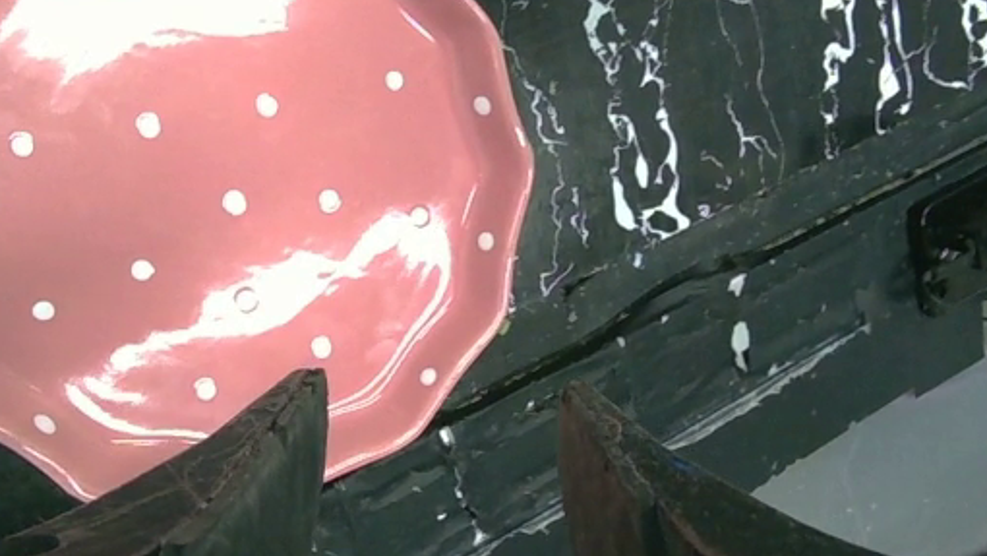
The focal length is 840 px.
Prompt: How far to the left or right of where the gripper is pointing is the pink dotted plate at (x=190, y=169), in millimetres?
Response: Left by 76mm

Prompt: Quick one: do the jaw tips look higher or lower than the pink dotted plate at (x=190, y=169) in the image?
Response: Lower

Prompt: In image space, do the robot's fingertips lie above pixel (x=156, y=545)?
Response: Yes

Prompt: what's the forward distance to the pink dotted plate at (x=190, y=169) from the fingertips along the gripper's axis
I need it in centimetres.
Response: 10.7cm

